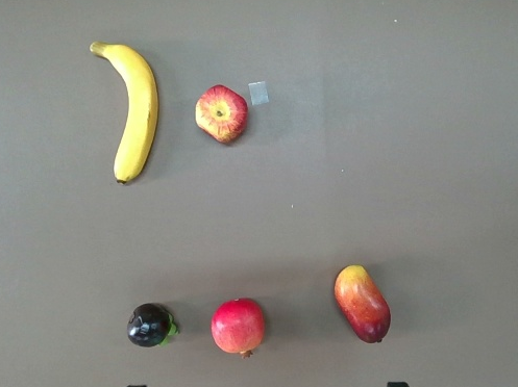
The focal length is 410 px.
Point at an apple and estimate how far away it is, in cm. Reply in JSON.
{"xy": [222, 110], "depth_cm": 52.3}
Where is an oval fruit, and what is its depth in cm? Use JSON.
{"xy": [238, 321], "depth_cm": 56.0}
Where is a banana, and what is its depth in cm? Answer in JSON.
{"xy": [133, 148], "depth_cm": 55.4}
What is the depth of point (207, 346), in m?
0.636
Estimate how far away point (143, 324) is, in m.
0.570
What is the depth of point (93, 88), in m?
0.564
